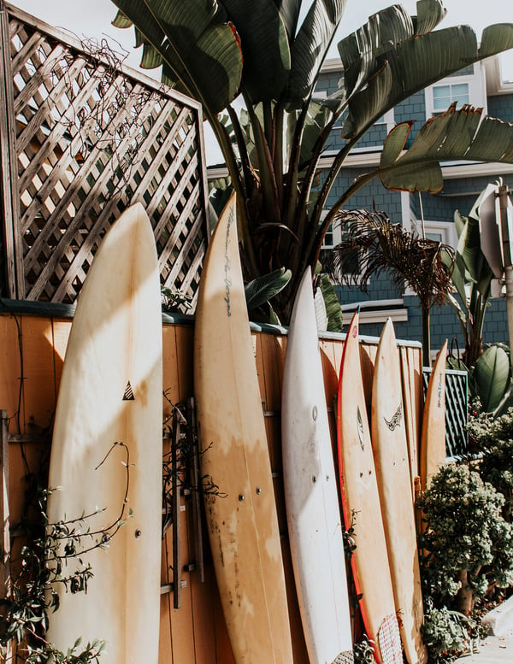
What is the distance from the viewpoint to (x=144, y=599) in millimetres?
2799

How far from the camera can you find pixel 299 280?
4.93 m

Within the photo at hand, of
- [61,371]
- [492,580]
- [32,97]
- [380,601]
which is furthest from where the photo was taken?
[492,580]

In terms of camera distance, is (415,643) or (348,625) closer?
(348,625)

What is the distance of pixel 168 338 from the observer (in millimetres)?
3402

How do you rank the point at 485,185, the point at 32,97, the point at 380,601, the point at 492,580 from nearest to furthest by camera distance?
the point at 32,97
the point at 380,601
the point at 492,580
the point at 485,185

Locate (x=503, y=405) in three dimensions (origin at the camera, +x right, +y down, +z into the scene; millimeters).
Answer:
(3124, 931, 9430)

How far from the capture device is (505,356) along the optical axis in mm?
9273

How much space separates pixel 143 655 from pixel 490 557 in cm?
303

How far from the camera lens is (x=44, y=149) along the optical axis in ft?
11.5

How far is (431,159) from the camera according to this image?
18.0ft

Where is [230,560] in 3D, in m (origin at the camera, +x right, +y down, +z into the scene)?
(-0.12, 1.03, 3.37)

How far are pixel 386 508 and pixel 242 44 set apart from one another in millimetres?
3220

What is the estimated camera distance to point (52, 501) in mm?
2580

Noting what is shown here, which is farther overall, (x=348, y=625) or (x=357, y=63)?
(x=357, y=63)

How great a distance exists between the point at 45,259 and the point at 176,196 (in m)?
1.01

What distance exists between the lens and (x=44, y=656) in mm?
2461

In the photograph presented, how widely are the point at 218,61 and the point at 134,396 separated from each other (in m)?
2.43

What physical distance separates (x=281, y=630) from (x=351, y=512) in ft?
3.68

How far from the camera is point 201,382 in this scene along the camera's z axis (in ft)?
11.3

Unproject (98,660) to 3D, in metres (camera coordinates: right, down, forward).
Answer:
(-0.56, 1.16, 2.63)

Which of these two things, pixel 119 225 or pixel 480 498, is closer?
pixel 119 225

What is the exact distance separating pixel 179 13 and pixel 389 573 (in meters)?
3.68
